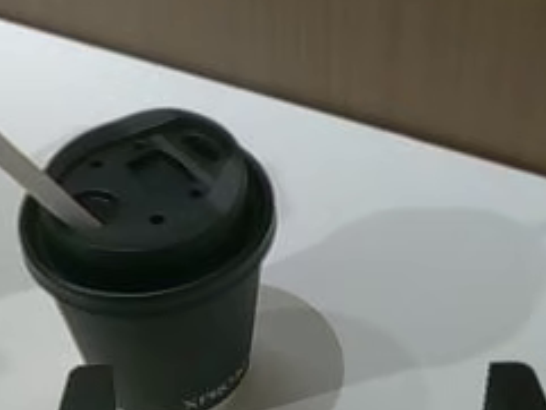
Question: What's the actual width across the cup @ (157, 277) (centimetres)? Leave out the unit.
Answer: 8.0

